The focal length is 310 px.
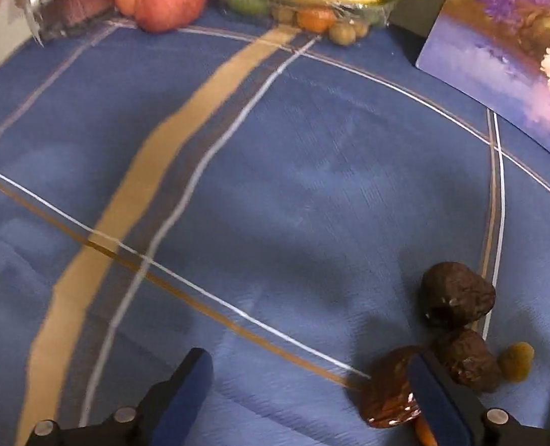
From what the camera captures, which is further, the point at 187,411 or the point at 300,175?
the point at 300,175

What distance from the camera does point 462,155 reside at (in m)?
0.21

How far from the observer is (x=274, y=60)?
0.796ft

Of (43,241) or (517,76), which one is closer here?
(43,241)

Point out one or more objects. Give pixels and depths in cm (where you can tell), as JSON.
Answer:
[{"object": "clear fruit box", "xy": [286, 12]}, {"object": "orange", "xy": [425, 433]}, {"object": "small yellow-brown fruit", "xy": [516, 360], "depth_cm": 12.8}]

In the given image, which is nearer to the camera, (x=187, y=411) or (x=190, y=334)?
(x=187, y=411)

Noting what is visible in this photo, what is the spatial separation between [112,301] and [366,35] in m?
0.34

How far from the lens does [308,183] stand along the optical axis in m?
0.18

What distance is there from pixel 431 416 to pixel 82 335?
16.5 cm

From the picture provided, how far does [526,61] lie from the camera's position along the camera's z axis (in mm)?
198

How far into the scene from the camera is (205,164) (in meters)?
0.19

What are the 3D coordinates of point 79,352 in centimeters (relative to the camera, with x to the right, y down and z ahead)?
(-10.8, 6.4, 13.1)

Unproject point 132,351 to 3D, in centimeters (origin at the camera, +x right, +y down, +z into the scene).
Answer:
(-7.4, 6.2, 13.5)

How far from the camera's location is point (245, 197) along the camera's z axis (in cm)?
17.7

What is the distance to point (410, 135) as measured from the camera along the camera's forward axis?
8.37 inches

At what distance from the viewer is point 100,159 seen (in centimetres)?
18.6

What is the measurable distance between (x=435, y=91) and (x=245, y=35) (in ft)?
0.62

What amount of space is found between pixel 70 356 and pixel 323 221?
0.533 ft
